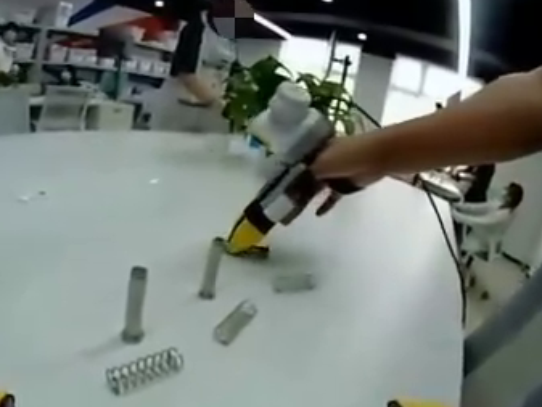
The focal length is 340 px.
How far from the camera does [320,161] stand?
14.16 inches

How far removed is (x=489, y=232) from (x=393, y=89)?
2978 mm

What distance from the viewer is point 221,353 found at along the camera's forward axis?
0.755 feet

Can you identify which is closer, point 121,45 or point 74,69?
point 121,45

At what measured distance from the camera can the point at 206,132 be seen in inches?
60.21

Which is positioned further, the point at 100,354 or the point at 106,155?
the point at 106,155

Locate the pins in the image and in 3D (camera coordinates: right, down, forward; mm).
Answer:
[135, 303], at (-89, 66, 206)

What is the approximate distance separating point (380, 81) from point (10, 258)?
5.429 meters

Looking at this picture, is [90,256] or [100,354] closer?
[100,354]

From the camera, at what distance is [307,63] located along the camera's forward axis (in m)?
5.196

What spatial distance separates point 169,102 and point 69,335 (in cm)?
146.3

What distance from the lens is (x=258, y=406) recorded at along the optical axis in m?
0.190

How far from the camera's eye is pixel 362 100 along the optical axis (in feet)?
16.691

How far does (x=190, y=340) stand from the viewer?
0.770 ft

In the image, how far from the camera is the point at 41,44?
359.2 cm

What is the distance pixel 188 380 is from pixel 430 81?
539.6 centimetres

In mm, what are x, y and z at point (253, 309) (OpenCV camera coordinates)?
(-14, 93, 288)

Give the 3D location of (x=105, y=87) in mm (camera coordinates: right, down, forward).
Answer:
(-1892, -1438, 3539)
